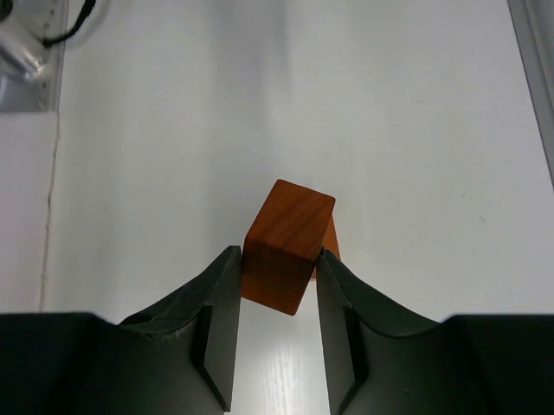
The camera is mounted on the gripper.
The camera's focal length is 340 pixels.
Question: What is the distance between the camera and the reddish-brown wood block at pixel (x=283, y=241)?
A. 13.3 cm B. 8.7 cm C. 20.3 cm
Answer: A. 13.3 cm

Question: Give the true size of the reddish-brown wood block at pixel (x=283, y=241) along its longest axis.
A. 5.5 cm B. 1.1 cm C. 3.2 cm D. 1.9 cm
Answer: A. 5.5 cm

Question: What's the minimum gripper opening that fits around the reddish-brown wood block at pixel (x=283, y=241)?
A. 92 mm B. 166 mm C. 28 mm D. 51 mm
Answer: C. 28 mm

